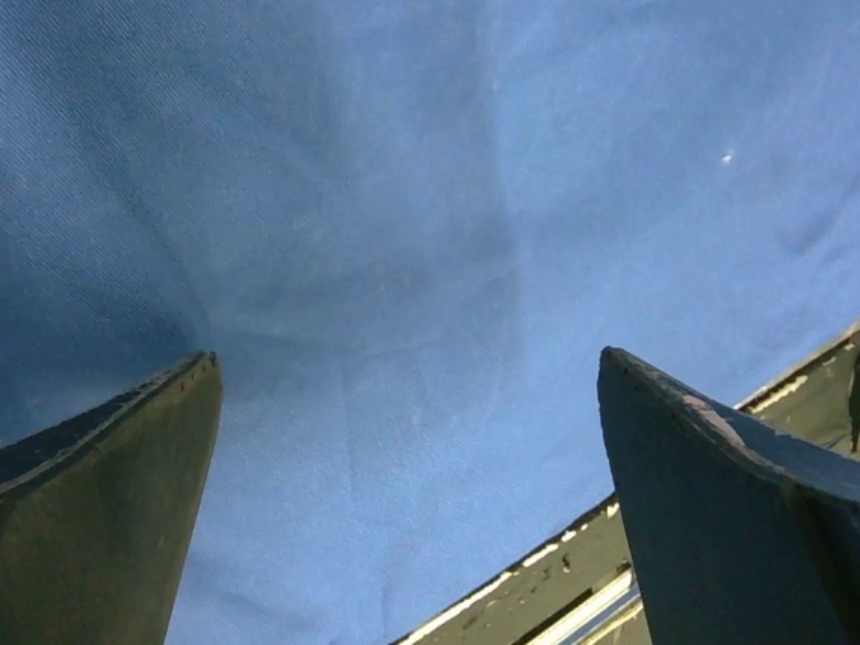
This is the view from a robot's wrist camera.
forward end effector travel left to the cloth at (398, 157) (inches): 1.9
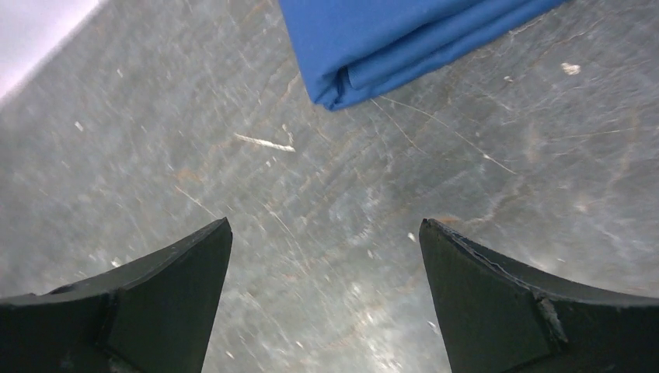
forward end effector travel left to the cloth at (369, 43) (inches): 4.6
